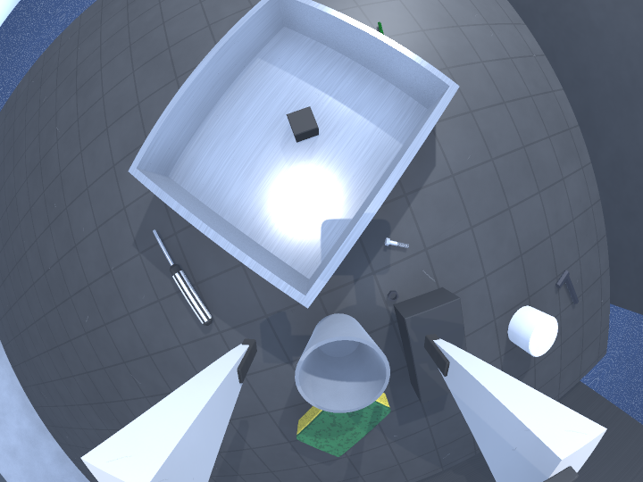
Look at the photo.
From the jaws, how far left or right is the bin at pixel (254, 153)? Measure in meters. Left: 0.078 metres.
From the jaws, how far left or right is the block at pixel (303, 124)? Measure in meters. Left: 0.030 metres.
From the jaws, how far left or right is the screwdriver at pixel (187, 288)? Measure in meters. Left: 0.150 metres.
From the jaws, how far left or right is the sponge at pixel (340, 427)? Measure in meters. Right: 0.007 metres.
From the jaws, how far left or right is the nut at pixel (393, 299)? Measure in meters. Right: 0.057 metres.
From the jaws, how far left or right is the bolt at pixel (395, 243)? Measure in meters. Right: 0.056 metres.
